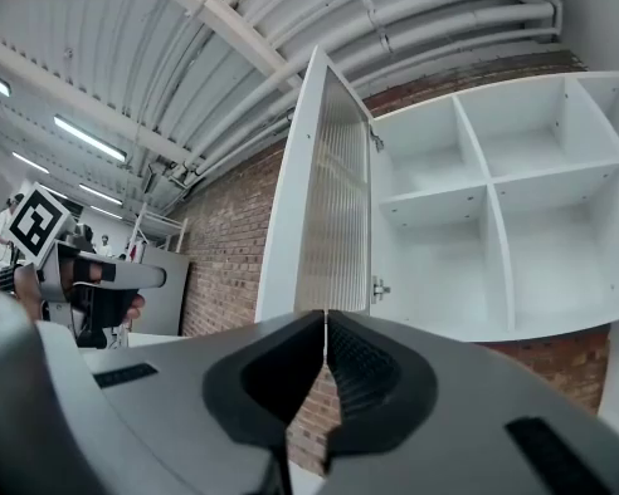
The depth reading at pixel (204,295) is 159.9 centimeters.
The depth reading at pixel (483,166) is 28.3 centimeters.
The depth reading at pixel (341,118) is 35.0 centimeters.
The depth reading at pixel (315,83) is 29.0 centimeters.
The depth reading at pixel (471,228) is 45.1 centimeters.
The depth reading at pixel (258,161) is 160.7 centimeters.
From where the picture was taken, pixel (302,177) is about 25.0 centimeters away.
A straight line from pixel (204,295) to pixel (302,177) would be 171.7 centimeters long.
